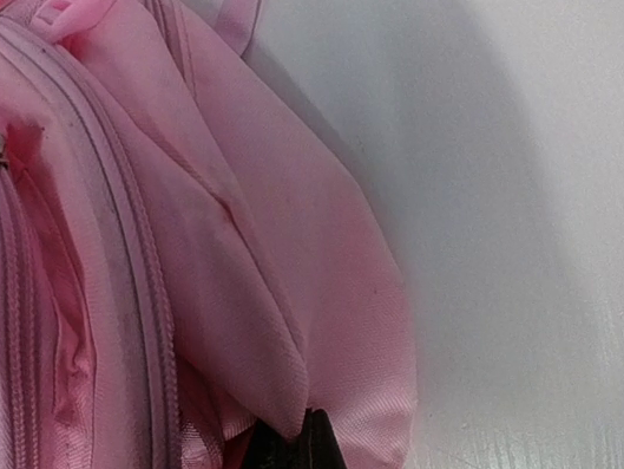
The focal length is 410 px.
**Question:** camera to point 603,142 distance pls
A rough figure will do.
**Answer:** 11 cm

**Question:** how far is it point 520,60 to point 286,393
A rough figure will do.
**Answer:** 13 cm

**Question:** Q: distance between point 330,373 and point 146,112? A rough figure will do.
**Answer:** 10 cm

